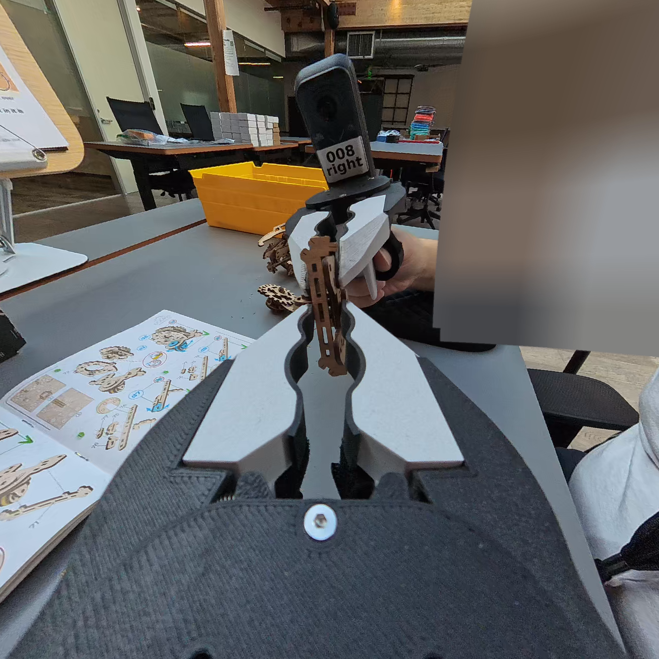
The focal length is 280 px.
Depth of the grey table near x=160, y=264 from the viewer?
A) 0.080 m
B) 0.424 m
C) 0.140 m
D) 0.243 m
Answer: B
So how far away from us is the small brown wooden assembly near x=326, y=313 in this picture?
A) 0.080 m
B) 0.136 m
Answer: B
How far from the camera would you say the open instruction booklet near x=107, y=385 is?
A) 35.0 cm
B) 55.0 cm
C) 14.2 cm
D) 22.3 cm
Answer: D
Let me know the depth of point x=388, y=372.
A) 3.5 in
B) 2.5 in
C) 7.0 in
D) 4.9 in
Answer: A
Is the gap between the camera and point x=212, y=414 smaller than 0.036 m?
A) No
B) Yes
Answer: A
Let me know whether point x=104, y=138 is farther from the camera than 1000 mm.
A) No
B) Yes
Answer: B
